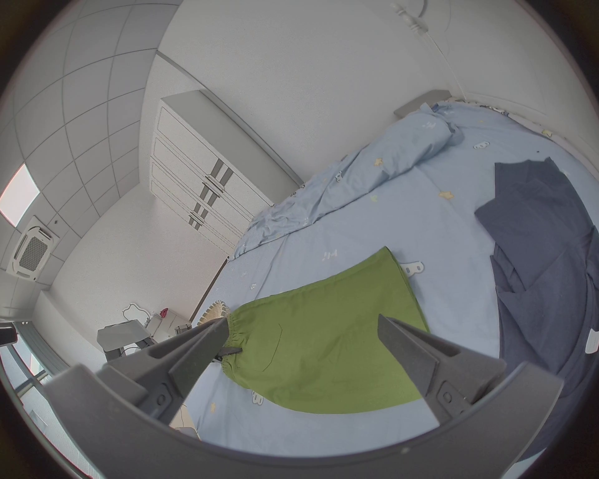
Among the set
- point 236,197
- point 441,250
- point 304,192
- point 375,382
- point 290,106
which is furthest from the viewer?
point 236,197

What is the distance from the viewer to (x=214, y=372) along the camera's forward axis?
17.15 inches

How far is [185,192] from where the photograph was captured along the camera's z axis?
1.700m

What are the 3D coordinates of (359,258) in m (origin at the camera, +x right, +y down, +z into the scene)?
(0.145, 0.044, 0.366)

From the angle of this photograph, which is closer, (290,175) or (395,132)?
(395,132)

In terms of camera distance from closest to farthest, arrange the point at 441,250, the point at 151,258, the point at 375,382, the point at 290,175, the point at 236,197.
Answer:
the point at 375,382 < the point at 441,250 < the point at 236,197 < the point at 290,175 < the point at 151,258

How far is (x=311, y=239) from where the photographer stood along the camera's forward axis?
594 millimetres

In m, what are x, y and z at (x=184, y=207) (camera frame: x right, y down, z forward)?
(-1.586, -0.457, 1.943)

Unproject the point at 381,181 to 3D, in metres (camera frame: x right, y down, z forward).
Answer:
(0.281, -0.198, 0.491)

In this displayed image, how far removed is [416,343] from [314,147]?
1.684m

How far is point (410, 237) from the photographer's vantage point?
0.297 m

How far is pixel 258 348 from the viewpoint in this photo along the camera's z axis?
35.0 centimetres

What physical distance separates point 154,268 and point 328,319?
3752 mm

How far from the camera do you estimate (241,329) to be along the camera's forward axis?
45.5 cm

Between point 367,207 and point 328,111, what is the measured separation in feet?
3.940

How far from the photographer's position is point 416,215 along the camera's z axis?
31.7 centimetres

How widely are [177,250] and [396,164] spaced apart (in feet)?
12.527

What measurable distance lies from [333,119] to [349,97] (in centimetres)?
23.7

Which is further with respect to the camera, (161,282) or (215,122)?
(161,282)

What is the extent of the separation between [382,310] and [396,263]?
0.292 feet

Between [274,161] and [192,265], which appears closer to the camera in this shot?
[274,161]

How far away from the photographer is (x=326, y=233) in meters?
0.548

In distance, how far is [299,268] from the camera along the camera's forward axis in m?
0.525
